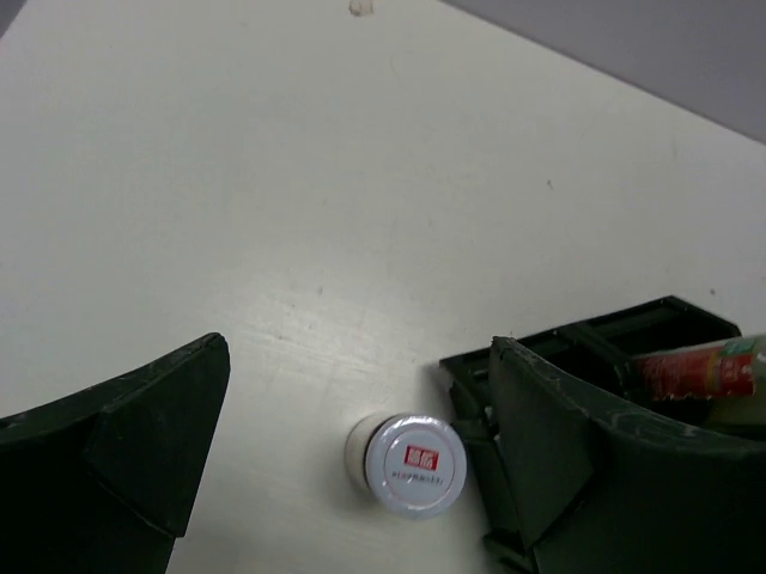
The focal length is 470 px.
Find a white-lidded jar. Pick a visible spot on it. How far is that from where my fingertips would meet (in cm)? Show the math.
Where the fingertips would meet: at (357, 344), depth ~ 14.9 cm
White-lidded jar: at (405, 459), depth ~ 28.1 cm
Ahead = object depth - fingertip depth = 28.1 - 14.9 = 13.2 cm
Right of the fingertips ~ 2.4 cm
Down from the fingertips ~ 8.4 cm
Distance = sqrt(ahead**2 + right**2 + down**2) = sqrt(13.2**2 + 2.4**2 + 8.4**2) = 15.8 cm
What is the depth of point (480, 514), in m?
0.38
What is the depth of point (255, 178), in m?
0.41
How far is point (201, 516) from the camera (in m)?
0.33
